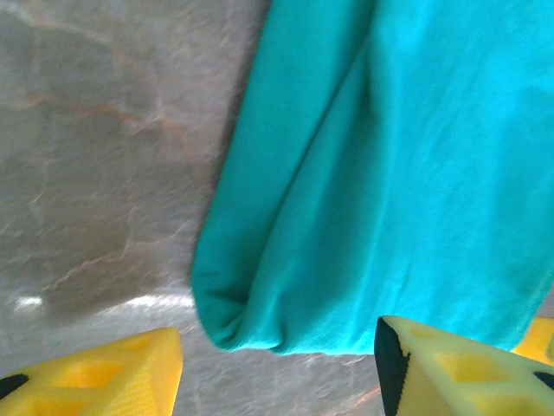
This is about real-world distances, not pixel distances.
(1) What's the spatial distance between point column 269, row 133 and point column 28, row 257? Roughly is fine.
Solution: 74mm
(2) Is point column 517, row 95 more in the foreground than point column 269, row 133? Write 1 for yes and 0 for no.
Solution: 0
(3) Which is at less depth: point column 222, row 231 or point column 169, row 397?
Solution: point column 169, row 397
